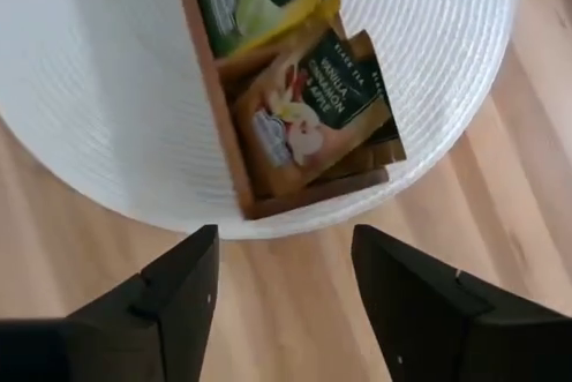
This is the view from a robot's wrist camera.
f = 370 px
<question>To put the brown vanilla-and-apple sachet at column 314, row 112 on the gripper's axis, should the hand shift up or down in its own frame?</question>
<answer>Up.</answer>
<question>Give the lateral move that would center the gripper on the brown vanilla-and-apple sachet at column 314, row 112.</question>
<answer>1.7 centimeters to the right.</answer>
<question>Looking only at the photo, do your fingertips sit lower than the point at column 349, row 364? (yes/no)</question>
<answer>No.</answer>
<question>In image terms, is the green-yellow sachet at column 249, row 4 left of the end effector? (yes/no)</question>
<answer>Yes.</answer>
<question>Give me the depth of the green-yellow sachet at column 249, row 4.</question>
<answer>20.0 centimeters.</answer>
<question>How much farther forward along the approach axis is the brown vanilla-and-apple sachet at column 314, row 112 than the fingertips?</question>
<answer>8.5 centimeters.</answer>
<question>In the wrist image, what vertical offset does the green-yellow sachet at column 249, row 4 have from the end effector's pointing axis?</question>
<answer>7.2 centimeters up.</answer>
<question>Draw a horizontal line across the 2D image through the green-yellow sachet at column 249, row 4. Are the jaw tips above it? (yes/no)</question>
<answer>No.</answer>
